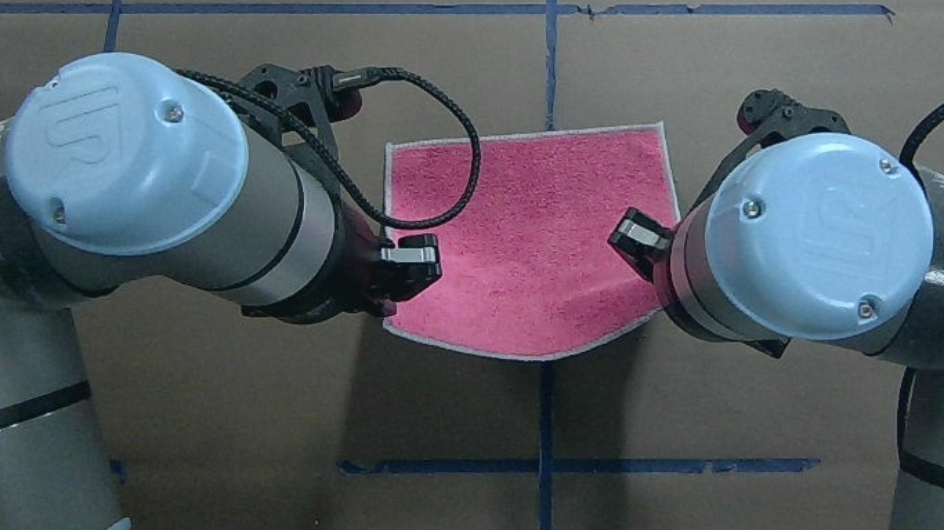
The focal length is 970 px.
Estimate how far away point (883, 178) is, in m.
0.361
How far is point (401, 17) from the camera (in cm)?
89.5
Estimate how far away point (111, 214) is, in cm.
35.1
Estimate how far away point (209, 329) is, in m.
0.791
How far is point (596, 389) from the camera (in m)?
0.780
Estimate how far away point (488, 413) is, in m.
0.767
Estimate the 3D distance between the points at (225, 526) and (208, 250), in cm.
43.7
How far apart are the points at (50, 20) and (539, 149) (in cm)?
47.0
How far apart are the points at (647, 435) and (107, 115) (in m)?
0.527
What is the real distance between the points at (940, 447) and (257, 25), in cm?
70.3
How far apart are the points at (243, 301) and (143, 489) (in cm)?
37.3
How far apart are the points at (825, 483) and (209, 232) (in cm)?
55.5
